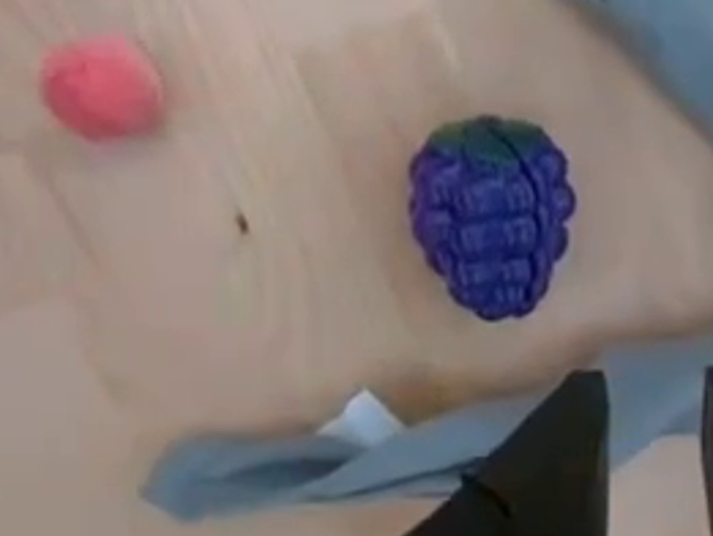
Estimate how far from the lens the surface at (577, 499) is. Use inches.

2.8 inches.

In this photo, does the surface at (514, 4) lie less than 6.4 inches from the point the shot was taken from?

No.

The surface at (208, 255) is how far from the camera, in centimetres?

28.7 centimetres.

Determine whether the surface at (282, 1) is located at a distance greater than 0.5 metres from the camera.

No.

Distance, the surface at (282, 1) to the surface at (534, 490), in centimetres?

22.6 centimetres.

